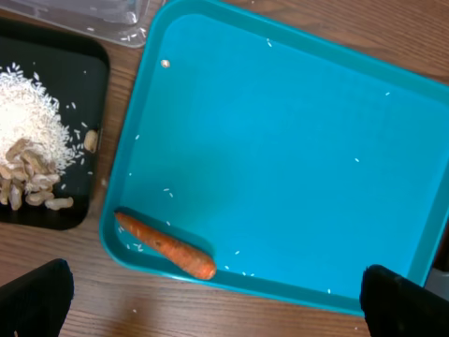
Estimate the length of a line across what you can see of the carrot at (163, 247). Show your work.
Real size ≈ 11.4 cm
Opposite edges: (121, 226), (214, 272)
Size in pixels = √((214 − 121)² + (272 − 226)²) = 104 px
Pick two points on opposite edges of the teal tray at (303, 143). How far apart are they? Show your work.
Real size ≈ 30.4 cm
Opposite edges: (251, 293), (325, 41)
Size in pixels = √((325 − 251)² + (293 − 41)²) = 263 px
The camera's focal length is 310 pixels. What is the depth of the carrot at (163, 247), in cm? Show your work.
Distance = focal length × real size / size in pixels = 310 × 11.4 / 104 = 34.0 cm
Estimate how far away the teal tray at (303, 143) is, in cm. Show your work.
Distance = focal length × real size / size in pixels = 310 × 30.4 / 263 = 35.8 cm
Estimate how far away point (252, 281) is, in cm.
37.0
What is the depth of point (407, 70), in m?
0.356
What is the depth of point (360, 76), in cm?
35.9
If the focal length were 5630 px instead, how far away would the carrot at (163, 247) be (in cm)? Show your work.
Distance = focal length × real size / size in pixels = 5630 × 11.4 / 104 = 617.1 cm
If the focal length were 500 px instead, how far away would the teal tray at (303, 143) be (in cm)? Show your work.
Distance = focal length × real size / size in pixels = 500 × 30.4 / 263 = 57.8 cm
